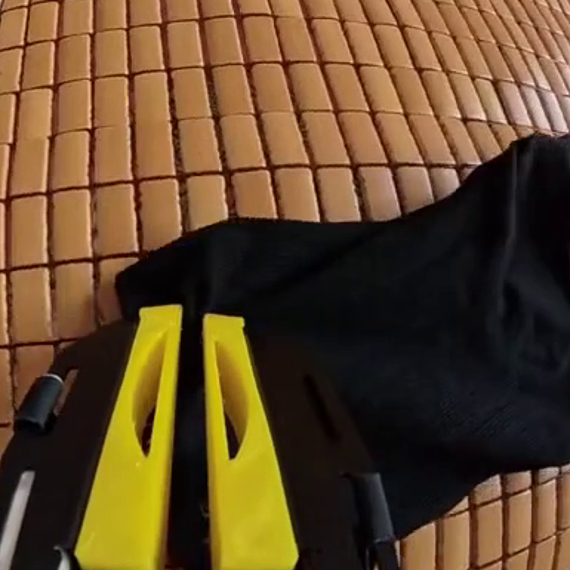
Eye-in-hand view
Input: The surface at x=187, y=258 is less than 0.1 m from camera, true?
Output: No.
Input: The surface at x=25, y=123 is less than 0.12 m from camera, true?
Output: No.
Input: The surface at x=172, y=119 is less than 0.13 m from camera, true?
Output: No.
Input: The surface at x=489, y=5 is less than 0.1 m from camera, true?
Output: No.
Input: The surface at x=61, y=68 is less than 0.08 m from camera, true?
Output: No.
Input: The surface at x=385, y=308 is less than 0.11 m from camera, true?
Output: No.
